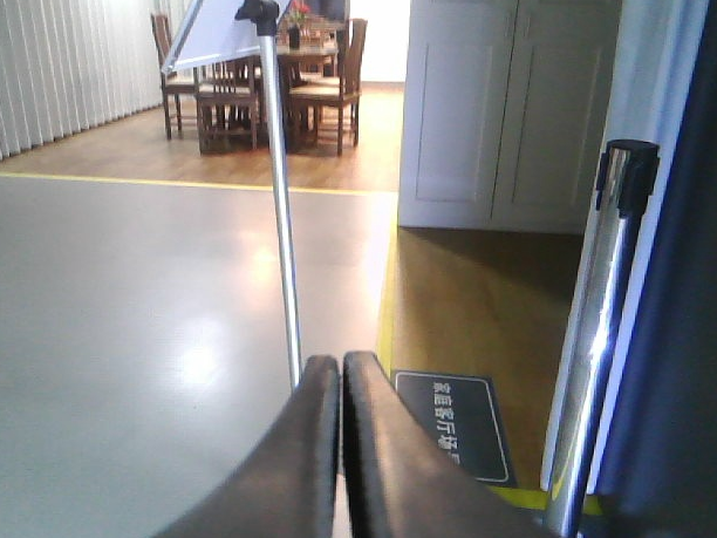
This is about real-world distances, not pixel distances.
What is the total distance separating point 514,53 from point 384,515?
8.533 ft

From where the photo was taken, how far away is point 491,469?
4.602 feet

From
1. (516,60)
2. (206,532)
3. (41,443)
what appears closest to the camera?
(206,532)

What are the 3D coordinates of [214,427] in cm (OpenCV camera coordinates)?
(-37.8, 41.5, 152.3)

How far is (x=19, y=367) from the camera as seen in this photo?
1724 mm

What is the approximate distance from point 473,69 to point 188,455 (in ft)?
6.259

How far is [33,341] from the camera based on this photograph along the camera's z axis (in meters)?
1.854

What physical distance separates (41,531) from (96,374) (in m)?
0.559

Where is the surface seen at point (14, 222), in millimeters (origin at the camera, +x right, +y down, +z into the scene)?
(-1575, -215, 2600)

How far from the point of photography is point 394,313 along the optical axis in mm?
2118

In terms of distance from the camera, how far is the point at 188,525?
0.208 feet

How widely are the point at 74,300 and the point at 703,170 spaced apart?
76.56 inches

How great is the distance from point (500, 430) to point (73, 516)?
104.2cm

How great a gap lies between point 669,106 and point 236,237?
2037 millimetres

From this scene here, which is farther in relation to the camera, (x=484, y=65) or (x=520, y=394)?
(x=484, y=65)

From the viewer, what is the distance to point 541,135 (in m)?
2.559

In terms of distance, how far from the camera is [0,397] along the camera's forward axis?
5.259ft

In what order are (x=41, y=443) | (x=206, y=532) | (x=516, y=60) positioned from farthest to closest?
(x=516, y=60) > (x=41, y=443) > (x=206, y=532)

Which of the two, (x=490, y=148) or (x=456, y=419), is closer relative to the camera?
(x=456, y=419)

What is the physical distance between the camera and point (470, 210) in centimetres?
276.6

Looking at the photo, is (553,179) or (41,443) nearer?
(41,443)

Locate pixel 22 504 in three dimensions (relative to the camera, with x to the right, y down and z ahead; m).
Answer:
(-0.748, 0.524, 1.288)

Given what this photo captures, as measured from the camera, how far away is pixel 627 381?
1143 millimetres
